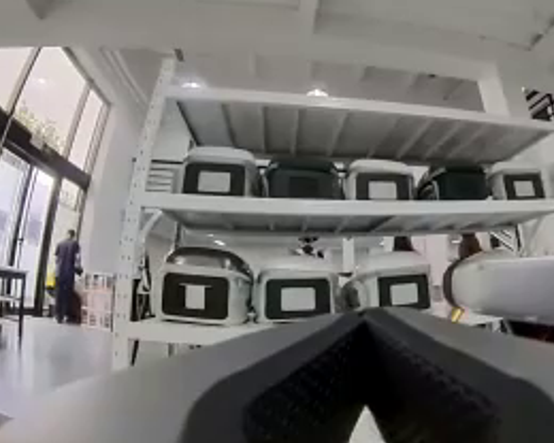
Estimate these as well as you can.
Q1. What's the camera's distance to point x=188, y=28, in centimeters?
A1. Close to 184.7 centimeters.

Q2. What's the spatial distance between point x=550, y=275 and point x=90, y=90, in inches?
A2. The distance is about 233.5 inches.

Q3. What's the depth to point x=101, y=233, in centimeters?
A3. 488.9 centimeters from the camera.

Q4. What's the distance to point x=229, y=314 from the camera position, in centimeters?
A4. About 106.1 centimeters.

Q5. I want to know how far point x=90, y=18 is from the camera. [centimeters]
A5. That's 183.6 centimeters.

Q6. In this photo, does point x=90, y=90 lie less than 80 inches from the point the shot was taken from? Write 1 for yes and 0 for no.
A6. 0

